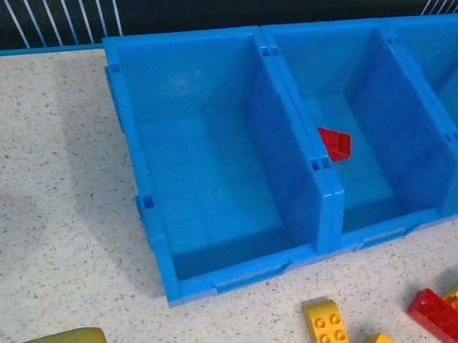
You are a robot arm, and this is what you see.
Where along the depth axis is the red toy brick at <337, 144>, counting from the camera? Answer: 449 mm
